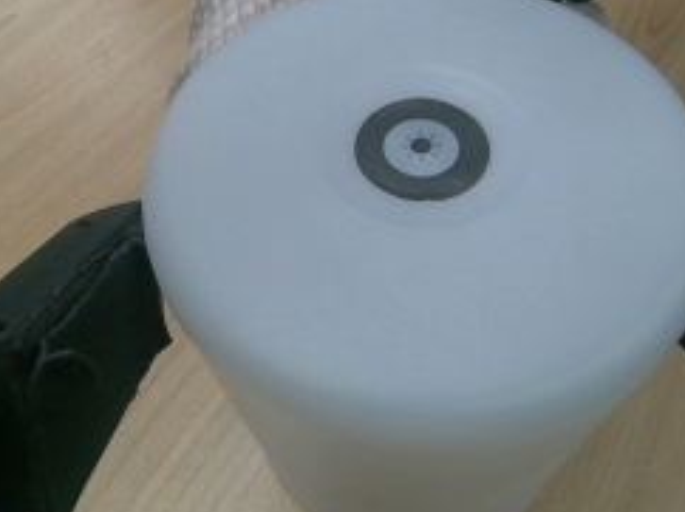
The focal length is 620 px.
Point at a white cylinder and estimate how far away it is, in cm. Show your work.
Location: (431, 202)
Edge pixels: (233, 42), (604, 412)
Span in the image = sqrt((604 - 233)^2 + (412 - 42)^2) = 524 px
Real span: about 6.6 cm
Depth = focal length * real span / span in the image = 620 * 6.6 / 524 = 7.8 cm
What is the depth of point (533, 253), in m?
0.067
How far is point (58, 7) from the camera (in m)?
0.307
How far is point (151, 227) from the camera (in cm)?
7.3
